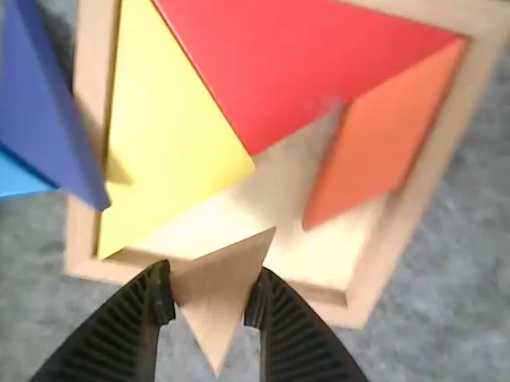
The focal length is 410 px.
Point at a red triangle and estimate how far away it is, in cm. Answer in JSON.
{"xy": [294, 63], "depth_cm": 12.3}
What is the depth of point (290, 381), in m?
0.085
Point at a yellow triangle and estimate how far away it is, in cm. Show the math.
Location: (164, 152)
Opposite edges: (110, 128), (239, 140)
Span in the image = √((239 − 110)² + (140 − 128)²) = 130 px
Real span ≈ 4.3 cm
Depth = focal length × real span / span in the image = 410 × 4.3 / 130 = 13.6 cm
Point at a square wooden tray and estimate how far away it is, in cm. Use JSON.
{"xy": [407, 225], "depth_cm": 14.7}
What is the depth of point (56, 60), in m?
0.128
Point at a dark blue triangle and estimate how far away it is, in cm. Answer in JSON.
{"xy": [39, 108], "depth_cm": 12.9}
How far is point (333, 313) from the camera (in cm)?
16.6
